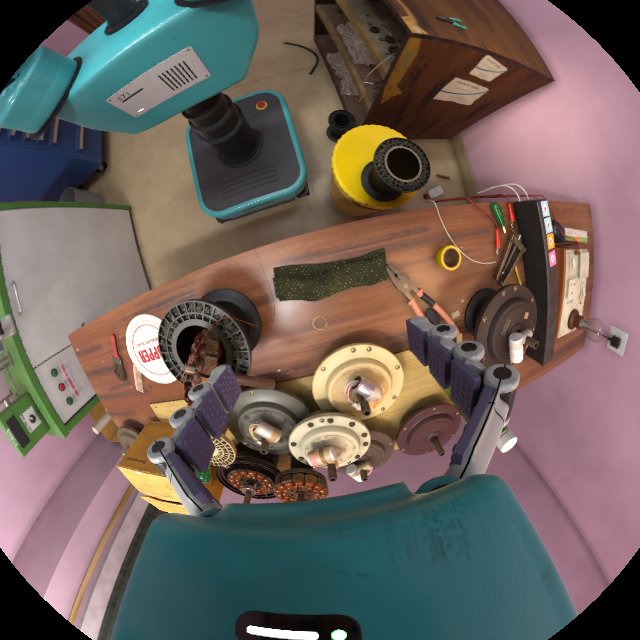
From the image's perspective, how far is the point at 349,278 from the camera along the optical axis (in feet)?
1.292

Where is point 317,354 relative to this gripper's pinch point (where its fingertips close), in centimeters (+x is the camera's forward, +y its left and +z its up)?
(30.1, 0.4, -4.2)

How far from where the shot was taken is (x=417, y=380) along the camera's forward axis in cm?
47.1

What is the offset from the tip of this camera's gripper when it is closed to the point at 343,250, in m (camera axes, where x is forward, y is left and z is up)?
(0.240, -0.040, 0.142)

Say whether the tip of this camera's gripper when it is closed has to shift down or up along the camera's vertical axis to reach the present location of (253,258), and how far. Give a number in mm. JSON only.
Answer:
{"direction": "up", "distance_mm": 130}

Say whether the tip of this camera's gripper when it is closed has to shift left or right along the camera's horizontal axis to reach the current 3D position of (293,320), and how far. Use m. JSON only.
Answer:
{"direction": "left", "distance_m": 0.047}

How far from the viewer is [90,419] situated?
86.1 centimetres

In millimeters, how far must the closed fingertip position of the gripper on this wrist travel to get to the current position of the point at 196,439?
87

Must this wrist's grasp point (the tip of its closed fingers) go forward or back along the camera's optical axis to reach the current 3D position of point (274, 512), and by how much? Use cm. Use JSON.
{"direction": "back", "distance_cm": 10.9}

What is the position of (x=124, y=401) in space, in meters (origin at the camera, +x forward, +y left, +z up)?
(0.490, 0.564, -0.235)

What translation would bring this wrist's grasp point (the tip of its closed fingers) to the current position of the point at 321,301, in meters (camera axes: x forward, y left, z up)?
(0.268, -0.003, 0.057)

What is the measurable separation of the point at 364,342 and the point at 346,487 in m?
1.179

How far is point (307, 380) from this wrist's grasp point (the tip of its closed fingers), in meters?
0.328

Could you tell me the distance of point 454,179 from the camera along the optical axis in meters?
1.007

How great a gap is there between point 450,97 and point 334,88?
0.686m

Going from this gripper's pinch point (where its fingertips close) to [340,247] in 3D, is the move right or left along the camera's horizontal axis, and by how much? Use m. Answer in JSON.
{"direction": "right", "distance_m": 0.035}

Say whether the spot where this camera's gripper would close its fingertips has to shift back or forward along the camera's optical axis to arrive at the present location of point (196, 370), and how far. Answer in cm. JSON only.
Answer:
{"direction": "forward", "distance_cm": 9.6}

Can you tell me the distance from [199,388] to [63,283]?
1056mm

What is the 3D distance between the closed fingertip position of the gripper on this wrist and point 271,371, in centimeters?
33.5

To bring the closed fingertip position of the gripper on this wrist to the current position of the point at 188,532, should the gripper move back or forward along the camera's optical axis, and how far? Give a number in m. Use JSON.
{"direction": "back", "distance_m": 0.118}
